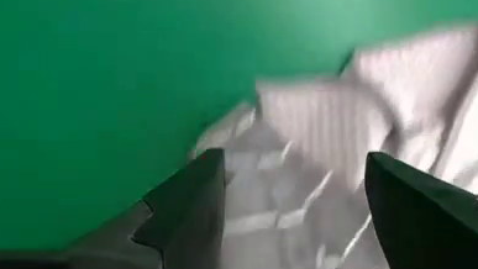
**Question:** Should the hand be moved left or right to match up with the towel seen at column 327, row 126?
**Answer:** right

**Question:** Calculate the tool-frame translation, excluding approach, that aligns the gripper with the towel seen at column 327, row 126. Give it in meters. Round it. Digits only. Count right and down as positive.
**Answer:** (0.03, 0.05)

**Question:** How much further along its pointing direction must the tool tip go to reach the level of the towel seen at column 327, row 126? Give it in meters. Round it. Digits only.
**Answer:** 0.14

